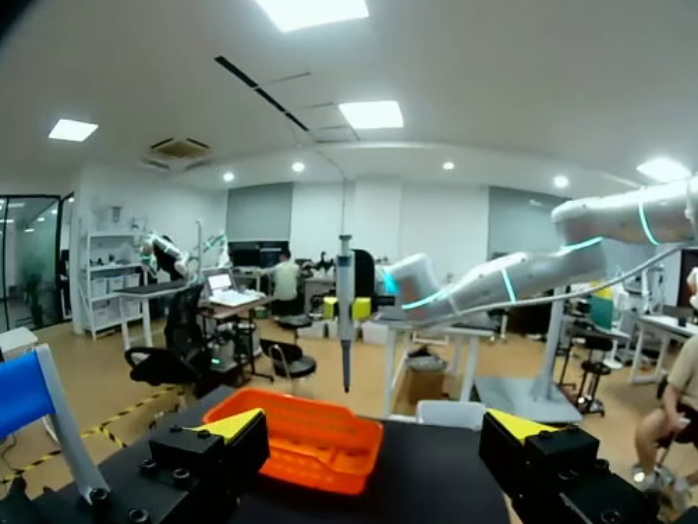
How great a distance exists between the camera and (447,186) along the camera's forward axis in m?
5.017

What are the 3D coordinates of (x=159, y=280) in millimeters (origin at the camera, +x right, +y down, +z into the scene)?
(-3471, 212, 4613)

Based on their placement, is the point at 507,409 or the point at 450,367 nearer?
the point at 507,409

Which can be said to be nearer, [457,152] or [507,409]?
[507,409]

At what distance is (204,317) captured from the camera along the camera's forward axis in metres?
1.740

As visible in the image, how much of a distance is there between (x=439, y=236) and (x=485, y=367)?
2703 millimetres

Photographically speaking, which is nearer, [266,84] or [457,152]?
[266,84]

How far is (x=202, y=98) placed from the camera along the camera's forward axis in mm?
2299

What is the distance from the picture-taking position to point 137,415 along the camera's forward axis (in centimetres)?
151.6

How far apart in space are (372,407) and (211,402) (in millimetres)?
1699

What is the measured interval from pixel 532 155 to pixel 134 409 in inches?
196.38

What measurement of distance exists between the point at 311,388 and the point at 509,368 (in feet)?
7.085

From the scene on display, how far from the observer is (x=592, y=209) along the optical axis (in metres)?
0.408

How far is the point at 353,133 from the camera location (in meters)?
3.524

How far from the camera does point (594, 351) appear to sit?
1921 millimetres

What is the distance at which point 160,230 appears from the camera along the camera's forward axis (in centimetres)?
452.0

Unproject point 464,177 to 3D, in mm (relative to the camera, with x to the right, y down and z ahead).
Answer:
(1927, -1495, 4655)

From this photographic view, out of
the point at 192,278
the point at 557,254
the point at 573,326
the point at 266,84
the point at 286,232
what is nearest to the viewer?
the point at 557,254

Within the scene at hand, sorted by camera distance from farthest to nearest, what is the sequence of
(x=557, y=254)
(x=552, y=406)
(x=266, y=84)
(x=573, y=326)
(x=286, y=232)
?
(x=286, y=232) → (x=266, y=84) → (x=573, y=326) → (x=552, y=406) → (x=557, y=254)

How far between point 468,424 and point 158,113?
3.890 m

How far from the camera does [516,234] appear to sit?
187.49 inches

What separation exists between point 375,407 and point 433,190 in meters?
4.077

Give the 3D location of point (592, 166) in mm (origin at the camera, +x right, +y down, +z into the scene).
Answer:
(3280, -1497, 2913)
